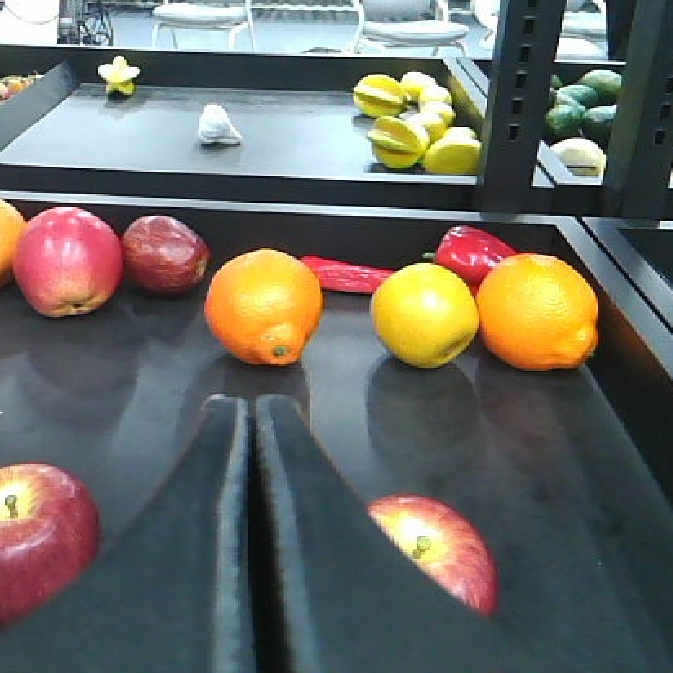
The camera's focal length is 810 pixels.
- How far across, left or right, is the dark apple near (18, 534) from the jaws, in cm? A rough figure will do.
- left: 11 centimetres
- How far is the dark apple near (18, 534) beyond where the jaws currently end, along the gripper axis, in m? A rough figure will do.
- approx. 0.21 metres
